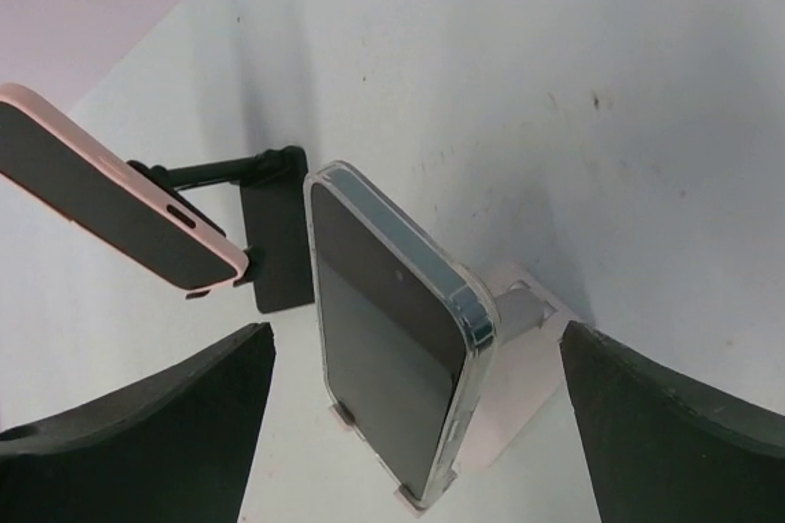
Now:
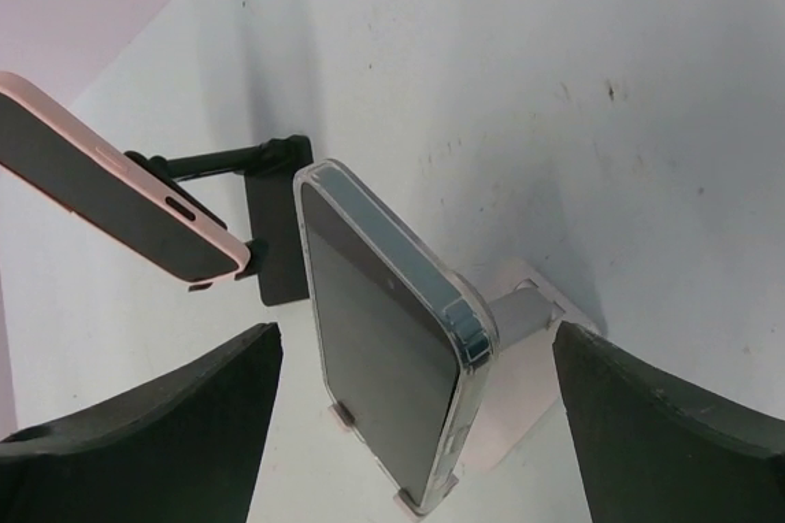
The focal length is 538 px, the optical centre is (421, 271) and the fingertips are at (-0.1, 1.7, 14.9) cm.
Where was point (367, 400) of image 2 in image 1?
[368, 397]
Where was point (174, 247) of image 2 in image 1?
[173, 255]
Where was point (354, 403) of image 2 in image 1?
[354, 402]
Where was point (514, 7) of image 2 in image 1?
[504, 22]
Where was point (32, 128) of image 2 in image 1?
[37, 137]
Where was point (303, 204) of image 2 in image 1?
[312, 204]
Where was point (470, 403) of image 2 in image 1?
[474, 387]
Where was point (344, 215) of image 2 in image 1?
[355, 211]
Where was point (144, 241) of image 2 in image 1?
[142, 249]
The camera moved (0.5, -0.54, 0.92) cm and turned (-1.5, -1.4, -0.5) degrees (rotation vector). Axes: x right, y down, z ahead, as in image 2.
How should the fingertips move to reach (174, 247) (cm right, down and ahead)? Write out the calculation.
Match in image 1: (173, 255)
Lens distortion: small
Without the rotation = (173, 255) rotated by (1.5, 1.4, 0.5) degrees = (189, 239)
Shift in x = 189 − 174 = 15 px
Pixels from centre = 189 − 421 = -232 px
Depth = (focal length × move right − pixels from centre × move ahead) / shift = (538 × 0.5 − (-232) × 0.92) / 15 = (269 − (-213.44)) / 15 = 482.44 / 15 = 32.2 cm
Right of the camera = (x − centre x) × depth / focal length = (174 − 421) × 32.2 / 538 = -14.8 cm
Down from the camera = (y − centre y) × depth / focal length = (247 − 271) × 32.2 / 538 = -1.4 cm
Offset = (right, down, depth) − fingertips = (-14.8, -1.4, 32.2) − (-0.1, 1.7, 14.9) = (-14.7, -3.1, 17.3) cm
Between the fingers? no
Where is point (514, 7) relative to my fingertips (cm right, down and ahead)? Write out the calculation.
Match in image 1: (504, 22)
Lens distortion: small
Without the rotation = (504, 22) rotated by (1.5, 1.4, 0.5) degrees = (521, 4)
Shift in x = 521 − 514 = 7 px, too small to triangulate
Estimated depth ≈ 27.4 cm
Right of the camera ≈ 4.8 cm
Down from the camera ≈ -13.6 cm
Offset = (right, down, depth) − fingertips = (4.8, -13.6, 27.4) − (-0.1, 1.7, 14.9) = (4.9, -15.3, 12.5) cm
Between the fingers? no
